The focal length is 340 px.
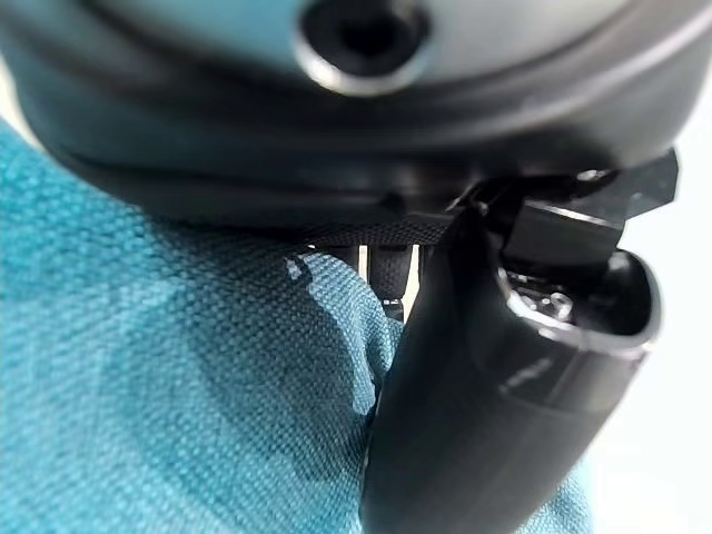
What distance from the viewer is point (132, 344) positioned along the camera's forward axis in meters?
0.07

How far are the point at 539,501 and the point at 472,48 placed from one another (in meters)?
0.10

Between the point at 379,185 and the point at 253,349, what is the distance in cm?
4.7

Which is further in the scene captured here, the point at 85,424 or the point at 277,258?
the point at 277,258

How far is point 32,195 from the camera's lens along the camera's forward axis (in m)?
0.06

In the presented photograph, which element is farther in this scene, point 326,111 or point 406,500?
point 406,500

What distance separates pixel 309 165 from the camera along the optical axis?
0.203 ft

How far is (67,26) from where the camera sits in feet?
0.15

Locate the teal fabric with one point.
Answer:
(167, 412)

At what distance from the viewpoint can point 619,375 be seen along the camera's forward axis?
0.225ft

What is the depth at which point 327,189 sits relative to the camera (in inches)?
2.66

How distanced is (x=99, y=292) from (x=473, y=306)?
77mm

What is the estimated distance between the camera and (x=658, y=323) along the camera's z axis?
0.07 metres

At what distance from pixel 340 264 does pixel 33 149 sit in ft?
0.21

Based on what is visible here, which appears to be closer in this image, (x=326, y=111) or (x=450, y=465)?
(x=326, y=111)

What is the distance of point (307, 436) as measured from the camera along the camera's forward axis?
3.23 inches

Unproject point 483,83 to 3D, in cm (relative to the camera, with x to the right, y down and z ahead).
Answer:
(1.7, -3.0, 5.2)

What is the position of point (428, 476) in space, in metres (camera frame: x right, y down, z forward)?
(0.014, 0.051, 0.087)
